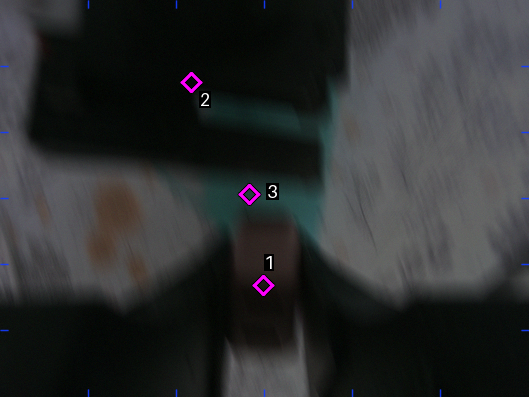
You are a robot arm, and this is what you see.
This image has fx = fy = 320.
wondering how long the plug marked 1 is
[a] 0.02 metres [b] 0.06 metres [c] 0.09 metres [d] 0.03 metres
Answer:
[b]
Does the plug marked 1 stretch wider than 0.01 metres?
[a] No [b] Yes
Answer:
[b]
